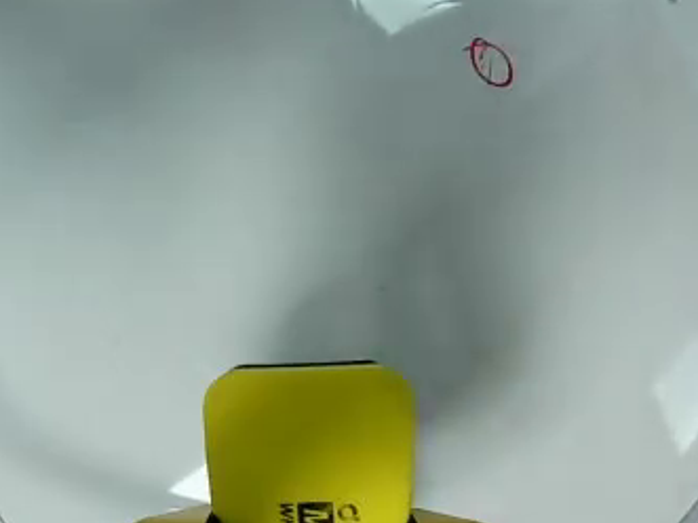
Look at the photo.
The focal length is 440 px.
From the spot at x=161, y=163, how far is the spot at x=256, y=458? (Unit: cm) 14.2 centimetres
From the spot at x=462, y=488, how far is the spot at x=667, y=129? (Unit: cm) 22.7 centimetres
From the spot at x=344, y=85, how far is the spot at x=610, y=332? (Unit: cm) 16.5 centimetres
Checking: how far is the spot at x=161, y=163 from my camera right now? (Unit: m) 0.180 metres
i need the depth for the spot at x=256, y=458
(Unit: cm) 8.5 centimetres
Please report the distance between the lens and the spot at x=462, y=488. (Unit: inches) 6.4 inches
